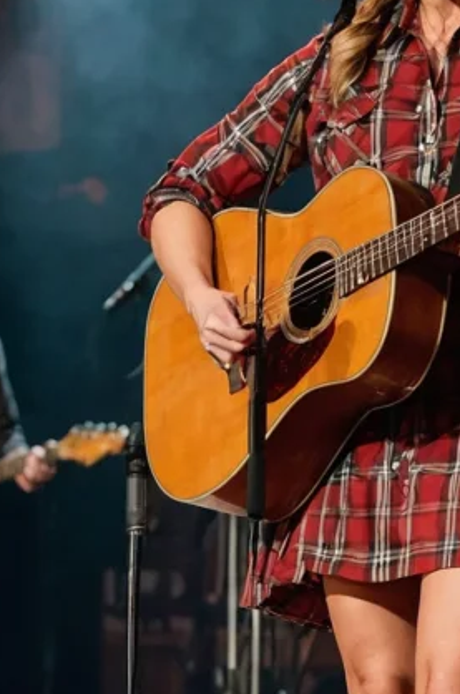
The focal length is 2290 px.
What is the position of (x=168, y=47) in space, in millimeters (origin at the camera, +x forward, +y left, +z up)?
(10760, 287, 1405)

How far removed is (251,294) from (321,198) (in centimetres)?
20

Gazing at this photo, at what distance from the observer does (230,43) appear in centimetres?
1058

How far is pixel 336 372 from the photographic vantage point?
126 inches

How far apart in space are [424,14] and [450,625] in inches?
36.7

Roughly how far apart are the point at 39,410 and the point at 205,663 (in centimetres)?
191

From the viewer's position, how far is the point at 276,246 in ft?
11.4

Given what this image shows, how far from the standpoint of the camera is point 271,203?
9.92 metres

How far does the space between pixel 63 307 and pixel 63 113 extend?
943 millimetres

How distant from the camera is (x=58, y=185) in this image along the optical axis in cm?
1116

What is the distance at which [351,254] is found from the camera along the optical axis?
128 inches

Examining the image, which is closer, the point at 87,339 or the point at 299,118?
the point at 299,118

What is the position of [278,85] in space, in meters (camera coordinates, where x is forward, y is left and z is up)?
(3.56, -0.08, 0.41)

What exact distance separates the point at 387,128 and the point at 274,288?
0.29 m

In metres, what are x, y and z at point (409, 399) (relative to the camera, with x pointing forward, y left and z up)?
(3.28, -0.26, -0.08)

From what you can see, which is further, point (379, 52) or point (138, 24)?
point (138, 24)

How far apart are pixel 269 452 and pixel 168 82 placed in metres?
7.60

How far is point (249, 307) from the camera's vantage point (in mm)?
3483

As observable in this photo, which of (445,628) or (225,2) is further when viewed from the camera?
(225,2)

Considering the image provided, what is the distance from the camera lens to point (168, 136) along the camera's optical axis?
424 inches

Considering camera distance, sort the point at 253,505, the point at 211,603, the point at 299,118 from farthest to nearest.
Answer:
the point at 211,603 > the point at 299,118 > the point at 253,505

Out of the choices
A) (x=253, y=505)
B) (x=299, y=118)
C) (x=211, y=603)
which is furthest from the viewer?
(x=211, y=603)

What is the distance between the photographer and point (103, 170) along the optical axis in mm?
10975
